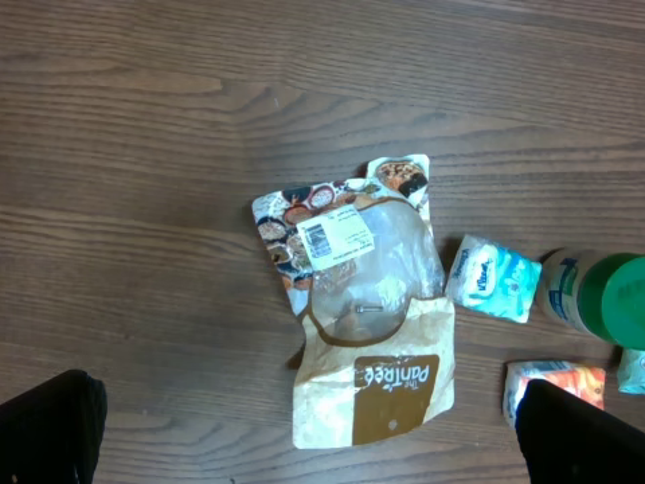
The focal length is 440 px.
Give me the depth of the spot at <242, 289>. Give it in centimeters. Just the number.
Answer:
36.3
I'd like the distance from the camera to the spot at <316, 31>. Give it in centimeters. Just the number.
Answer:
35.7
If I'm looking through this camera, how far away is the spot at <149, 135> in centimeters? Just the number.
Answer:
35.1
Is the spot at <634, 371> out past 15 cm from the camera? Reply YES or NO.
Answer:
YES.
